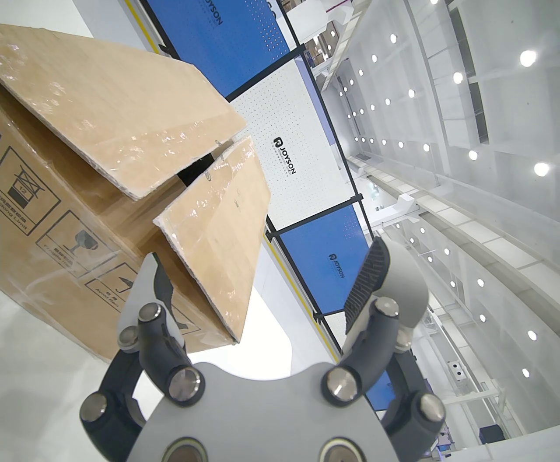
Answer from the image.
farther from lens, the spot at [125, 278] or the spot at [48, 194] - The spot at [125, 278]
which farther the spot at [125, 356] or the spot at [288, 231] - The spot at [288, 231]
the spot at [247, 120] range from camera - 86.8 in
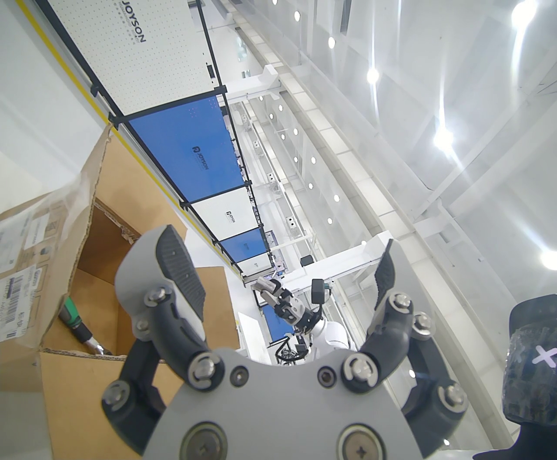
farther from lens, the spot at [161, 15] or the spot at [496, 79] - The spot at [496, 79]
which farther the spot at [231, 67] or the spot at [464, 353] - The spot at [231, 67]
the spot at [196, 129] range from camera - 95.5 in
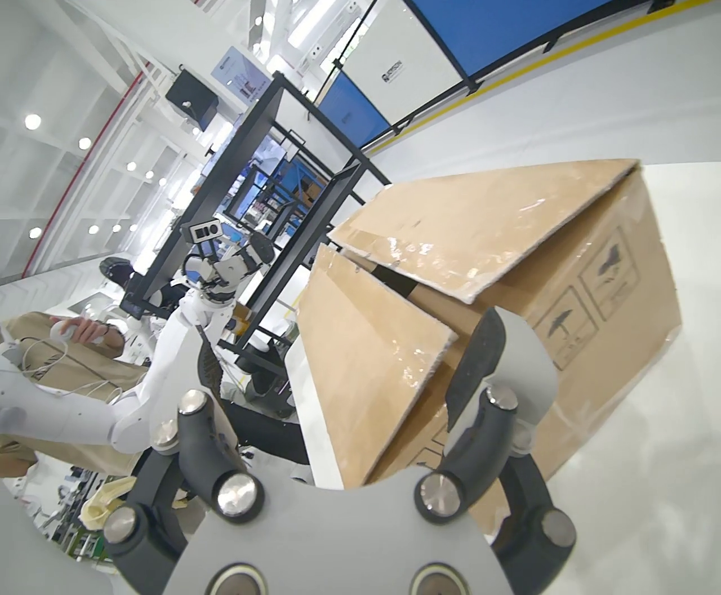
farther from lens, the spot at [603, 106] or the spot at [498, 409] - The spot at [603, 106]
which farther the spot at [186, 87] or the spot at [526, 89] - The spot at [186, 87]
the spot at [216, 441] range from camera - 2.6 in
